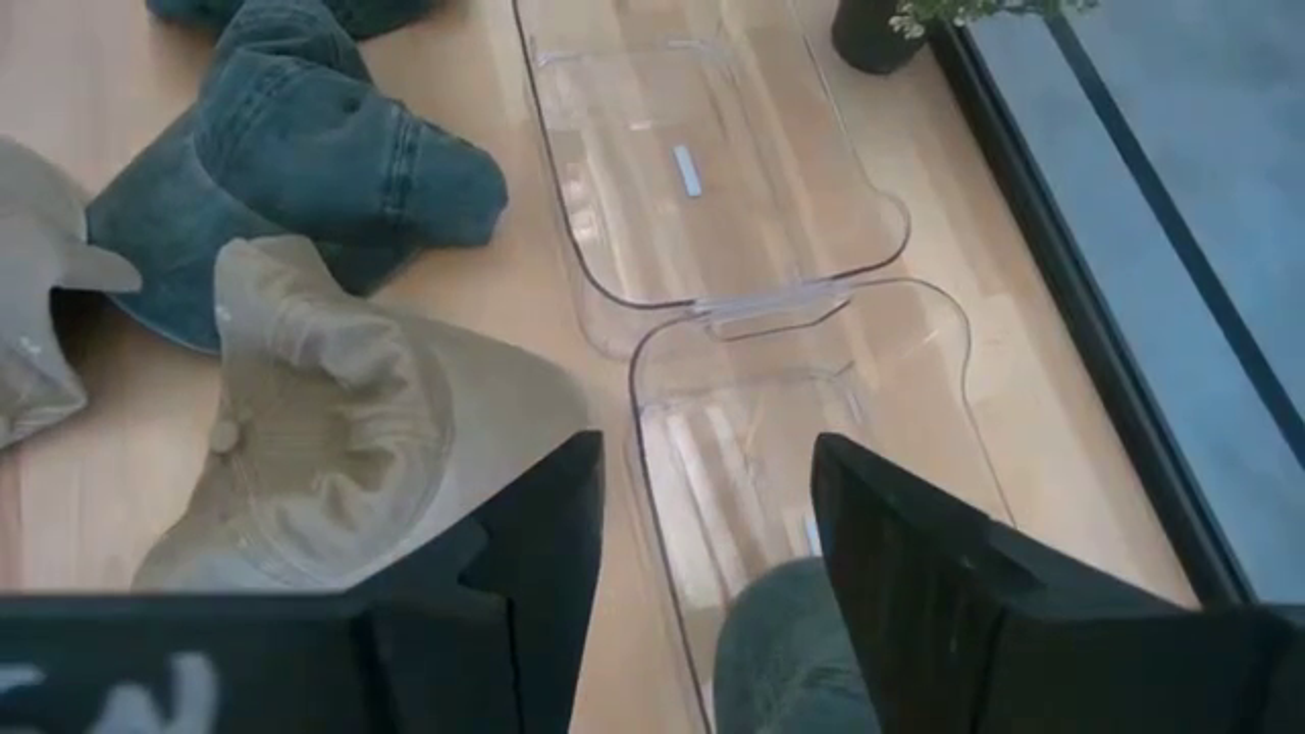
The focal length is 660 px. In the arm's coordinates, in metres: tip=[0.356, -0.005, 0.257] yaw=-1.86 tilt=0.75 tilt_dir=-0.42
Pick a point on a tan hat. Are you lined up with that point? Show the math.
Tan hat: at (392, 414)
Where the gripper would land, going straight down: (608, 582)
Offset right in the image ≈ -0.107 m
Offset up in the image ≈ 0.067 m
Image right, in the arm's axes = (cos(yaw), sin(yaw)) = (cos(-1.86), sin(-1.86)) = (-0.285, -0.958)
Image up, in the arm's axes = (-sin(yaw), cos(yaw)) = (0.958, -0.285)
Move = offset right × image right + offset up × image up = -0.107 × (-0.285, -0.958) + 0.067 × (0.958, -0.285) = (0.095, 0.083) m
New position = tip + move = (0.356, -0.005) + (0.095, 0.083) = (0.451, 0.078) m
Length of the move = √(0.095² + 0.083²) = 0.126 m
Lined up (within 0.02 m)? 0.126 ≥ 0.02, so no
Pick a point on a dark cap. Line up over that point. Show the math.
Dark cap: at (296, 155)
Where the gripper would land, going straight down: (608, 582)
Offset right in the image ≈ -0.173 m
Offset up in the image ≈ 0.201 m
Image right, in the arm's axes = (cos(yaw), sin(yaw)) = (cos(-1.86), sin(-1.86)) = (-0.285, -0.958)
Image up, in the arm's axes = (-sin(yaw), cos(yaw)) = (0.958, -0.285)
Move = offset right × image right + offset up × image up = -0.173 × (-0.285, -0.958) + 0.201 × (0.958, -0.285) = (0.242, 0.108) m
New position = tip + move = (0.356, -0.005) + (0.242, 0.108) = (0.598, 0.103) m
Length of the move = √(0.242² + 0.108²) = 0.265 m
Lined up already (within 0.02 m)? 0.265 ≥ 0.02, so no
